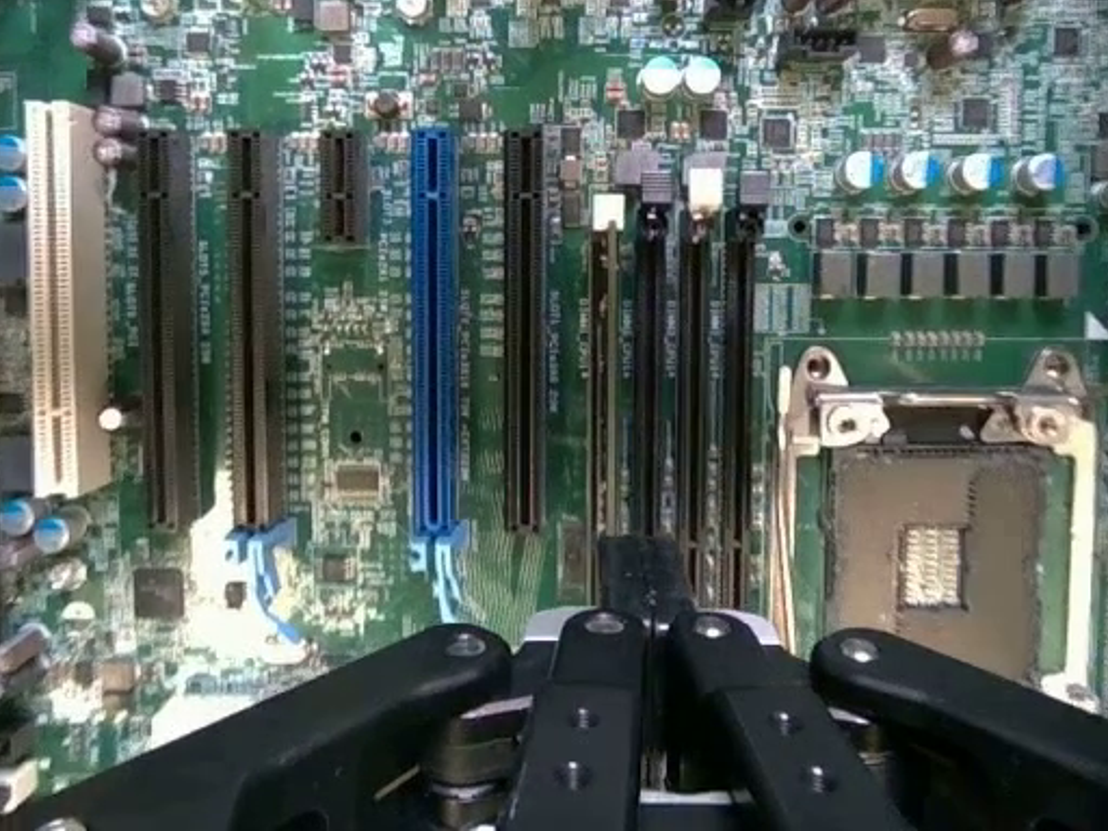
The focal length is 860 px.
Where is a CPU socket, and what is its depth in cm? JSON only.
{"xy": [940, 529], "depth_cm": 19.7}
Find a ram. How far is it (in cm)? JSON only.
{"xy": [600, 399], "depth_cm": 19.4}
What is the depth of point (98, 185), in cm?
18.7
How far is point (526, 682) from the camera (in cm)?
10.5
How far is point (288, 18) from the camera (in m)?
0.19
